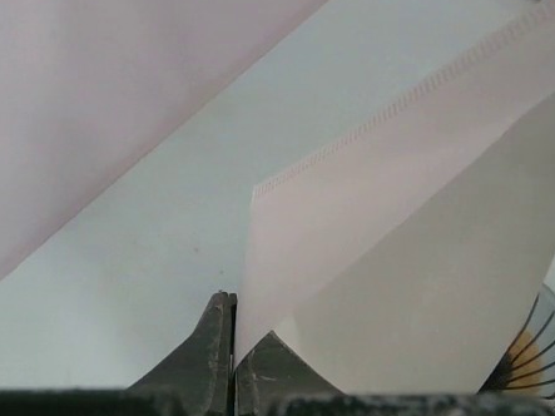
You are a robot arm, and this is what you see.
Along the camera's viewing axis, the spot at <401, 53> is 29.2 inches out.
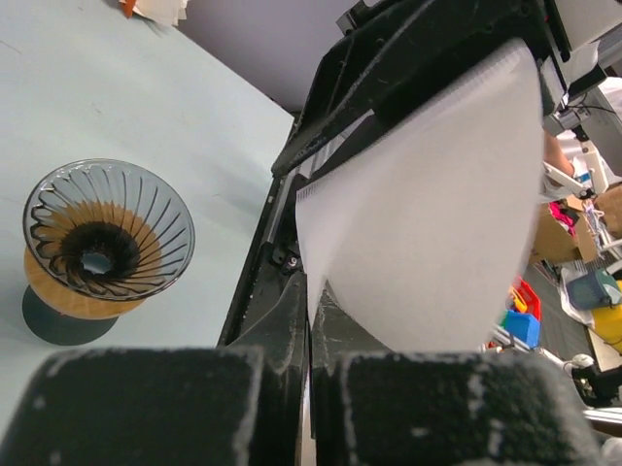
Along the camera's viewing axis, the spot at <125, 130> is 21.0 inches out.
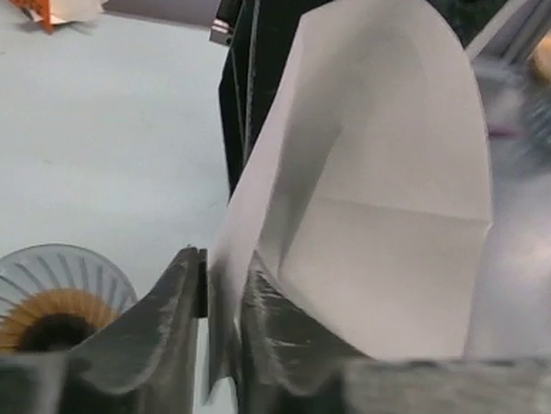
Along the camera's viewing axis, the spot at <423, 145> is 5.7 inches out.
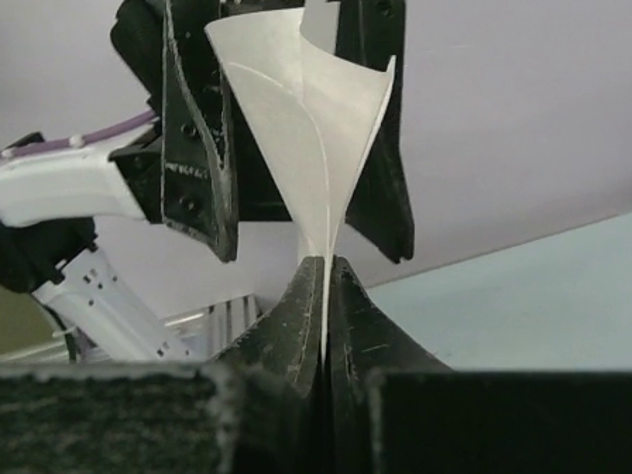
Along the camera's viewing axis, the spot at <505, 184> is 34.9 inches out.
